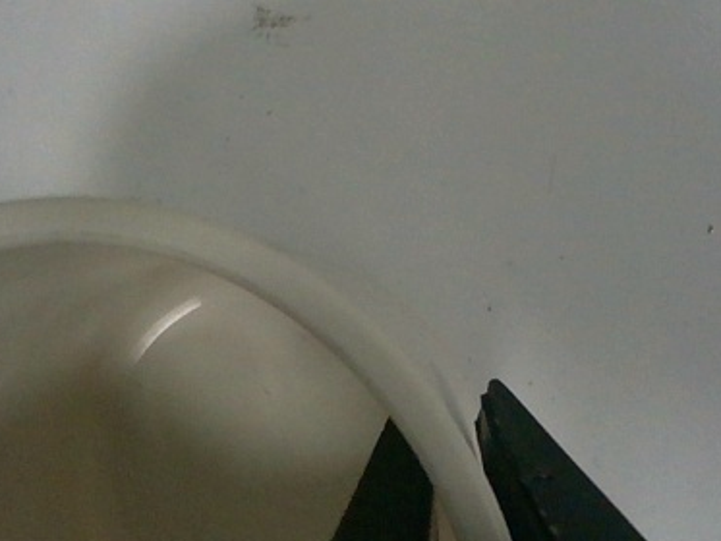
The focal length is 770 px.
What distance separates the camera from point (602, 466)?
0.158m

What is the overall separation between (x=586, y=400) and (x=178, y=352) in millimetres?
83

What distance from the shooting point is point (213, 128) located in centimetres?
17.4

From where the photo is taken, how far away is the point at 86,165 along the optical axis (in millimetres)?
179

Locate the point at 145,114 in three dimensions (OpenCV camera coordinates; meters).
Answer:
(-0.050, -0.036, 0.177)

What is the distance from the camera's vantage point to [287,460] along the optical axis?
152 millimetres

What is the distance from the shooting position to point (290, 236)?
170 mm

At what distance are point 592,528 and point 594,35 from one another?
119 mm

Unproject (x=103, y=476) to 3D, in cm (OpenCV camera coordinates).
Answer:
(-4.7, 3.8, 14.3)

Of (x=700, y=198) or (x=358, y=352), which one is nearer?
(x=358, y=352)

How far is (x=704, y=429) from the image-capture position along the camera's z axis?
6.11 inches

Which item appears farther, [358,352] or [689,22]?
[689,22]

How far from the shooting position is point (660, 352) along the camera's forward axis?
157 mm

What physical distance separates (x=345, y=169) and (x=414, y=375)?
0.100 meters

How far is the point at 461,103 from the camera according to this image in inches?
6.49

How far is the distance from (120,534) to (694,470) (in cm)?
11.1

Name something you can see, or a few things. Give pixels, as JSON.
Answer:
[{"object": "cup", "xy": [31, 468]}]

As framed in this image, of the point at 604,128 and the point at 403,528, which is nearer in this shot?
the point at 403,528
